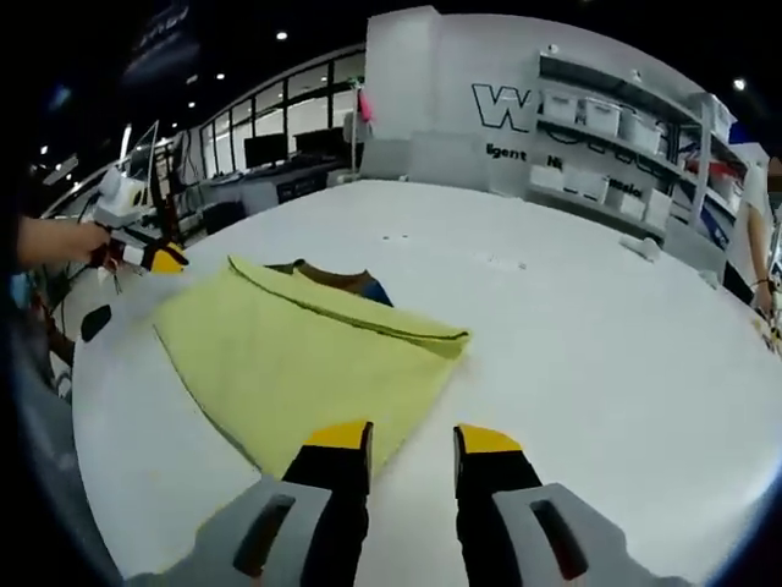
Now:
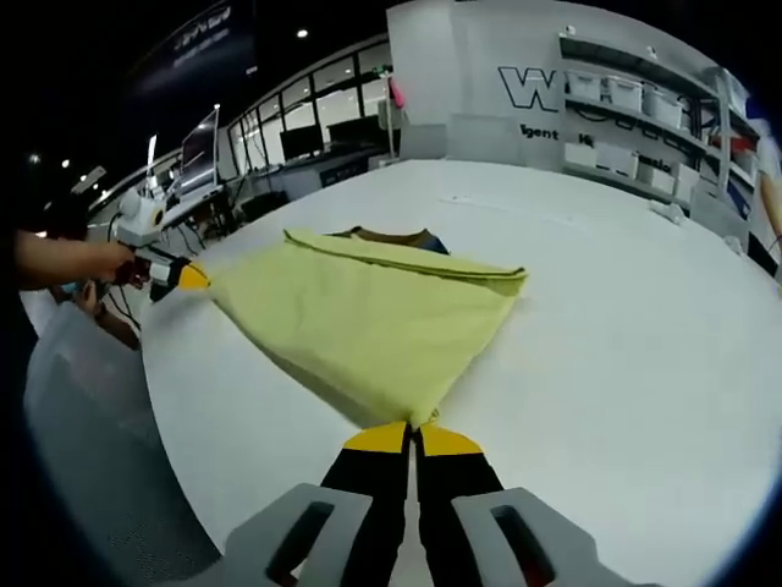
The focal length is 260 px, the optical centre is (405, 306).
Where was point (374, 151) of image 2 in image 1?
[335, 164]
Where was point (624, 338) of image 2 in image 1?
[565, 477]
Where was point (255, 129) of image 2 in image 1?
[226, 131]
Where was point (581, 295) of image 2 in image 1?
[516, 410]
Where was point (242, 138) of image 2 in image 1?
[213, 140]
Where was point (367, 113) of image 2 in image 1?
[334, 124]
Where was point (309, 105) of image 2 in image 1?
[280, 112]
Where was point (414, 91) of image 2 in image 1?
[383, 104]
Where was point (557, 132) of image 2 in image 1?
[526, 153]
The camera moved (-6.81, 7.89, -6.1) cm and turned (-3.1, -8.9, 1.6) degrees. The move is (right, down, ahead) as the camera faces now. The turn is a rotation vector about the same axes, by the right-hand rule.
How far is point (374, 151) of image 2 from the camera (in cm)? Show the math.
Same point in image 1: (335, 164)
Lens distortion: too large to triangulate
Depth by eye: about 224.6 cm
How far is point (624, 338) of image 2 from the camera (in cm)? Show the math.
Same point in image 1: (565, 477)
Lens distortion: too large to triangulate
Depth by eye: about 17.1 cm
